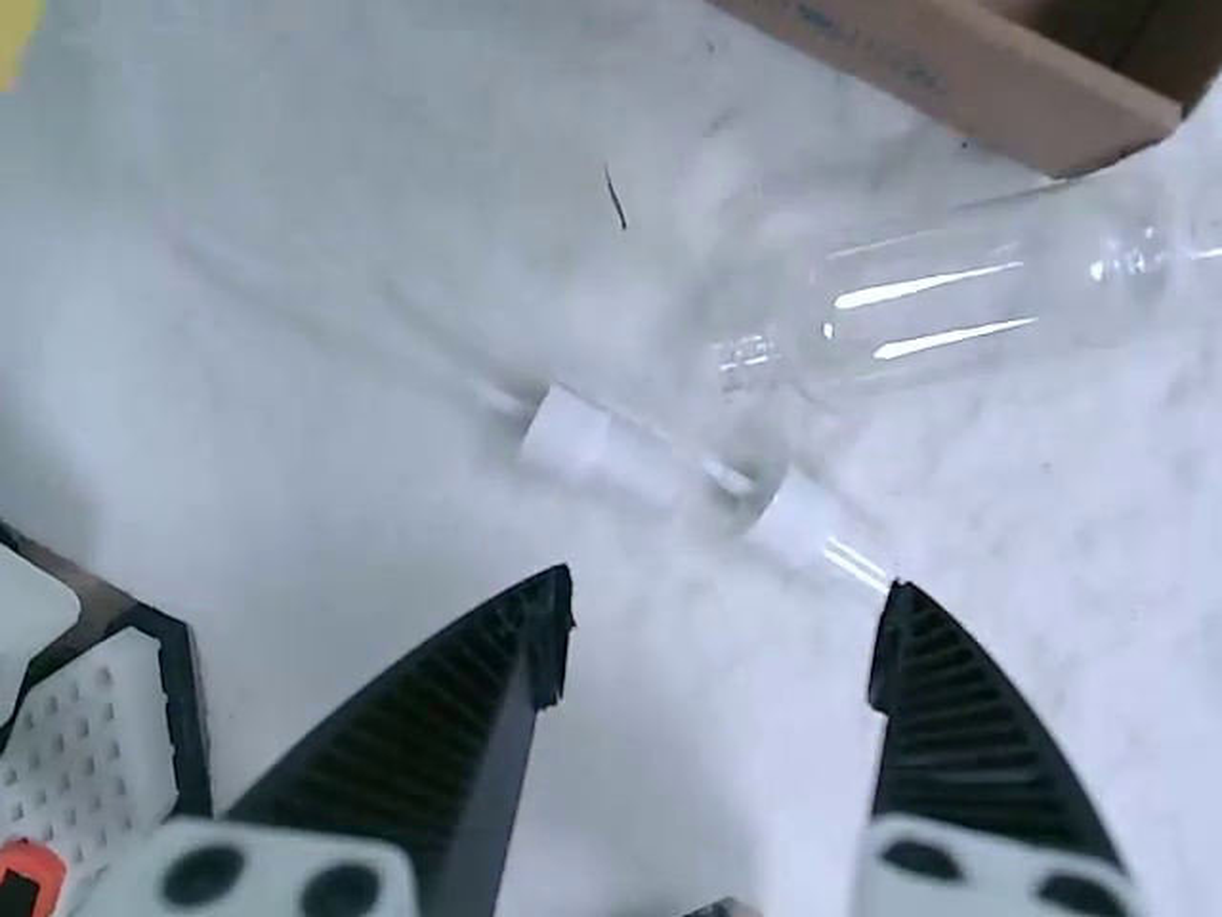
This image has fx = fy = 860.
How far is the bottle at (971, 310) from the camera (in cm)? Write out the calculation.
True size ≈ 4.1 cm
Endpoints: (956, 210), (980, 367)
Apparent size = √((980 − 956)² + (367 − 210)²) = 159 px
Distance = focal length × true size / apparent size = 860 × 4.1 / 159 = 22.2 cm
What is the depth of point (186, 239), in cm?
23.9
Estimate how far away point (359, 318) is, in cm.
24.0
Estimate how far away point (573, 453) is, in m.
0.234
